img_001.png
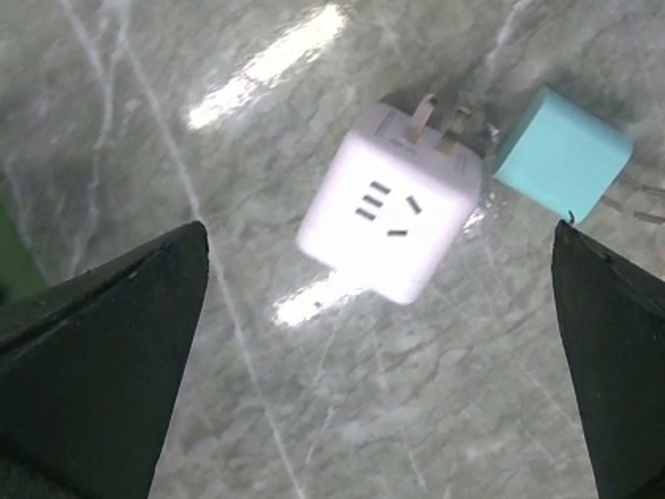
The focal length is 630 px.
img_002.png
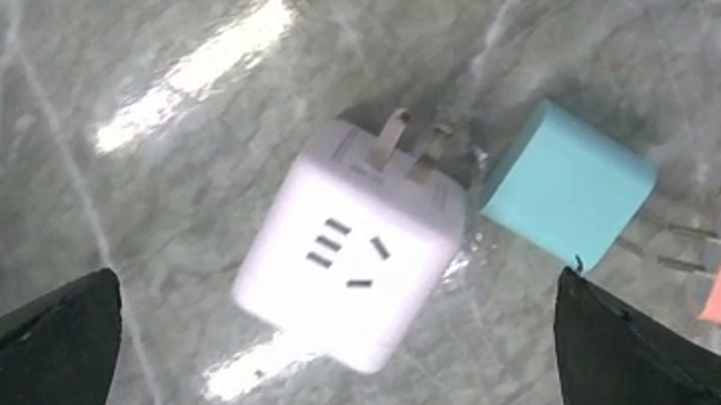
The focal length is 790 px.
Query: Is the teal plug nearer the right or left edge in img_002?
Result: Right
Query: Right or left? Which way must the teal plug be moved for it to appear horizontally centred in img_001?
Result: Left
